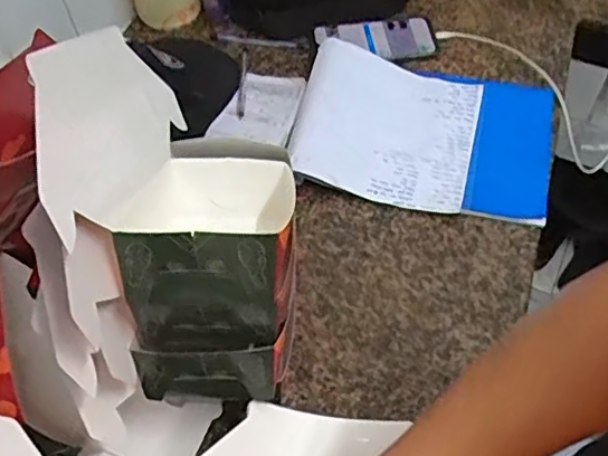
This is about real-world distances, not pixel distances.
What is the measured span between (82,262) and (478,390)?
280mm

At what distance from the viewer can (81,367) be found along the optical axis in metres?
0.470

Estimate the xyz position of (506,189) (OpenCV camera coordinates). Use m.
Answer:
(0.234, -0.045, 0.726)

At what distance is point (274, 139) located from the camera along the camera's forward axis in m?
0.751

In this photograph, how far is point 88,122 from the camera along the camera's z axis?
19.27 inches

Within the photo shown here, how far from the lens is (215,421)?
61.0 cm

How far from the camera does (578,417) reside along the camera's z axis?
39.4 centimetres

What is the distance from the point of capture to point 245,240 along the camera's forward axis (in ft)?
1.505

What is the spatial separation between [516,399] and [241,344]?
0.741ft

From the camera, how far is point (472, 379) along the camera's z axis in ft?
1.377

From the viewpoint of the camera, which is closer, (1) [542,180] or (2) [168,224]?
(2) [168,224]

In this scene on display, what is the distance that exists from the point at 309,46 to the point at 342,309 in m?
0.387

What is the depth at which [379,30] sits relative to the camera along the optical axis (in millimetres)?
866

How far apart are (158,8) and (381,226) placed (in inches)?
17.01

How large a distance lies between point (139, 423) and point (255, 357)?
149mm

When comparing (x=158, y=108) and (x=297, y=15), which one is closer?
(x=158, y=108)

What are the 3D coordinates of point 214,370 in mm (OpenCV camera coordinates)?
(-73, 117, 524)

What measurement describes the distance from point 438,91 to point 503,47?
4.65 inches

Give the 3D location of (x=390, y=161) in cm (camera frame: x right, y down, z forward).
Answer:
(10.3, -7.9, 75.6)

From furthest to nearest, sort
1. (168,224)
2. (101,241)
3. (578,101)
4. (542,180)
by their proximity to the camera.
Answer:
(578,101) → (542,180) → (168,224) → (101,241)

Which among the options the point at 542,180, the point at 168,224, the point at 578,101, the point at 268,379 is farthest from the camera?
the point at 578,101

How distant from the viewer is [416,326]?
64.9 centimetres
